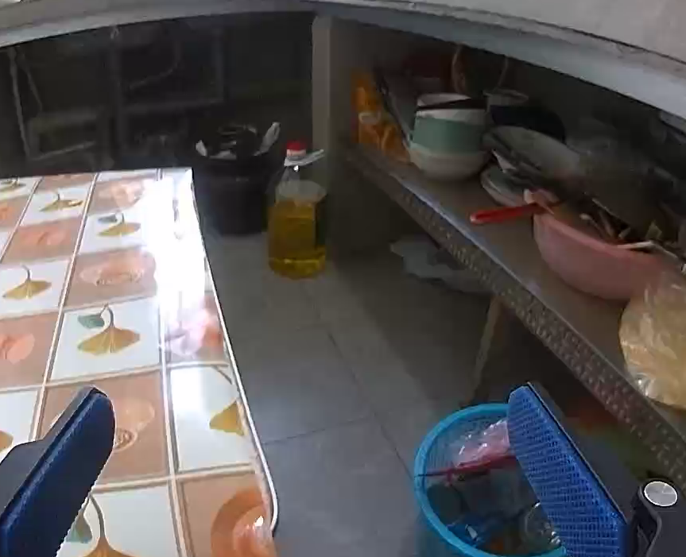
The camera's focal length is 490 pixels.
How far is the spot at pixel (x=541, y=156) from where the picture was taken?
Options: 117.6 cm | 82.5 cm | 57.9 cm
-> 82.5 cm
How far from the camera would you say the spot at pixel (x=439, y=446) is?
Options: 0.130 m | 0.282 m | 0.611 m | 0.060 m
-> 0.611 m
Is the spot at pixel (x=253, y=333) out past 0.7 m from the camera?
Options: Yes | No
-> Yes
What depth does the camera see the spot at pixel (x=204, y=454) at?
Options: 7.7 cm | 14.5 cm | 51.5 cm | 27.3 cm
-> 27.3 cm
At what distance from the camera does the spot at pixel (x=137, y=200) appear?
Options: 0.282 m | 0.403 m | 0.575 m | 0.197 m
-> 0.575 m
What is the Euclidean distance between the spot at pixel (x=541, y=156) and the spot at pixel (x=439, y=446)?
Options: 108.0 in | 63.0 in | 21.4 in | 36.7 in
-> 21.4 in
